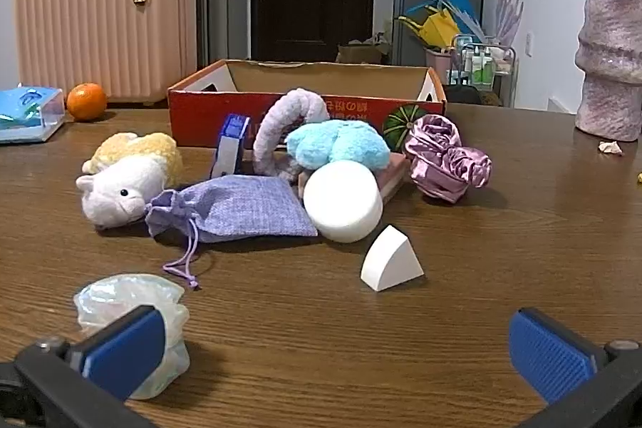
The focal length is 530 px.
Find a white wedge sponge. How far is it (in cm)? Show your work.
Pixel: (390, 259)
Endpoints: (360, 272), (413, 248)
Size in the image = √((413 - 360)² + (272 - 248)²) = 58 px
Physical size ≈ 4.0 cm
Depth = focal length · physical size / size in the image = 530 · 4.0 / 58 = 36.6 cm
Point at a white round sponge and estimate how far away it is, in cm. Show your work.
Pixel: (344, 200)
Endpoints: (313, 223), (377, 180)
Size in the image = √((377 - 313)² + (223 - 180)²) = 77 px
Physical size ≈ 5.9 cm
Depth = focal length · physical size / size in the image = 530 · 5.9 / 77 = 40.6 cm
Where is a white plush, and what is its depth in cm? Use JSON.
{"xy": [119, 194], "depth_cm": 41.4}
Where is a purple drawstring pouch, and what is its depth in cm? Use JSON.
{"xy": [241, 209], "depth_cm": 41.0}
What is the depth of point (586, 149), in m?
0.672
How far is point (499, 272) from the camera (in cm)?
38.8
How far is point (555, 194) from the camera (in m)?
0.530
